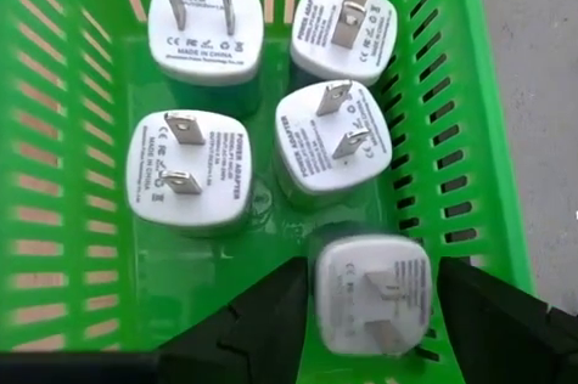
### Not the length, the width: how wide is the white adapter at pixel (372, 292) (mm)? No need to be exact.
About 28 millimetres

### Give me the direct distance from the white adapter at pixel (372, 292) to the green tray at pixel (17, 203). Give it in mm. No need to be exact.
About 78 millimetres

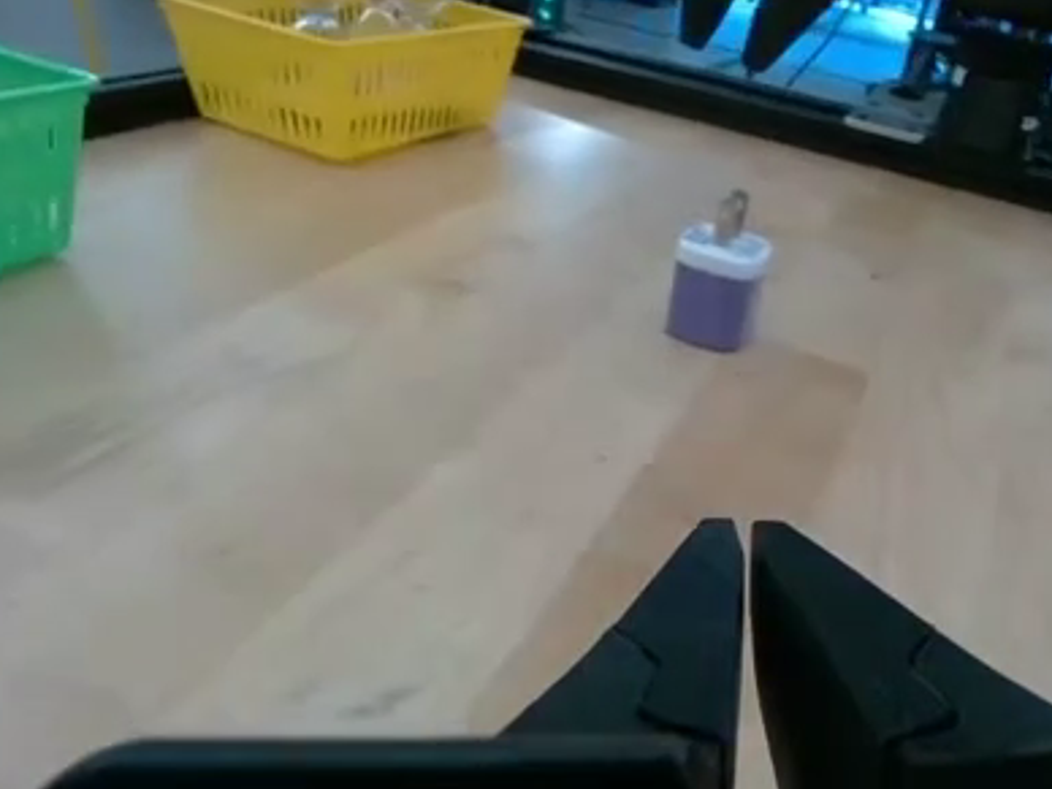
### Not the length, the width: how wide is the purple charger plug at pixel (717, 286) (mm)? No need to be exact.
About 30 millimetres

